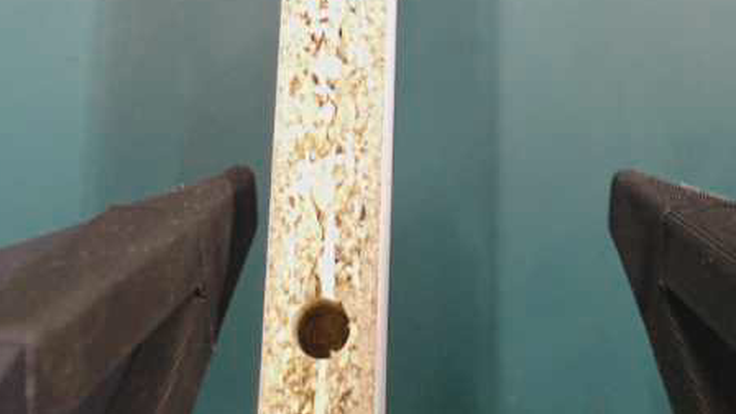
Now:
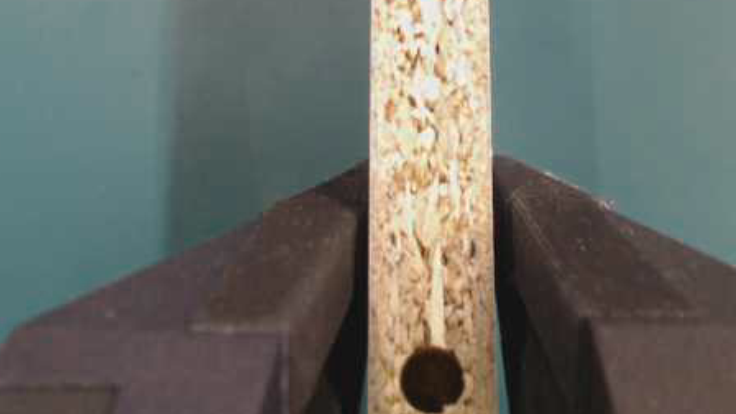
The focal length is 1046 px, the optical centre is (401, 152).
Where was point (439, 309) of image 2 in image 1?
[330, 266]
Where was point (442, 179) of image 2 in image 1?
[339, 150]
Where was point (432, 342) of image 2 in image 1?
[323, 294]
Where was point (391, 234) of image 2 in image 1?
[290, 197]
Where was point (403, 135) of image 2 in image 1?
[305, 109]
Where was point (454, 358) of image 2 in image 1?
[342, 309]
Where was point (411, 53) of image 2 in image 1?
[316, 36]
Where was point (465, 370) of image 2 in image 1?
[351, 320]
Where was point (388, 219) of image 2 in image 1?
[288, 184]
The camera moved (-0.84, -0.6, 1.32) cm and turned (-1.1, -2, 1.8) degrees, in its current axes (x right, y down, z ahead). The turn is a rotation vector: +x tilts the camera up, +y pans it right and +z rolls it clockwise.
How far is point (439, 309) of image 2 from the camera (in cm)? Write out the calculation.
Same point in image 1: (330, 266)
Lens distortion: small
Without the rotation = (330, 266) rotated by (1.1, 2, -1.8) degrees = (370, 247)
Disparity in x = 370 - 439 = -69 px
Pixels from centre = 370 - 401 = -31 px
Depth = (focal length * move right - pixels from centre * move ahead) / disparity = (1046 * (-0.84) - (-31) * 1.32) / (-69) = (-878.64 - (-40.92)) / (-69) = -837.72 / (-69) = 12.1 cm
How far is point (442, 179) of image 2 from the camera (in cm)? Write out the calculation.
Same point in image 1: (339, 150)
Lens distortion: small
Without the rotation = (339, 150) rotated by (1.1, 2, -1.8) degrees = (375, 131)
Disparity in x = 375 - 442 = -67 px
Pixels from centre = 375 - 401 = -26 px
Depth = (focal length * move right - pixels from centre * move ahead) / disparity = (1046 * (-0.84) - (-26) * 1.32) / (-67) = (-878.64 - (-34.32)) / (-67) = -844.32 / (-67) = 12.6 cm
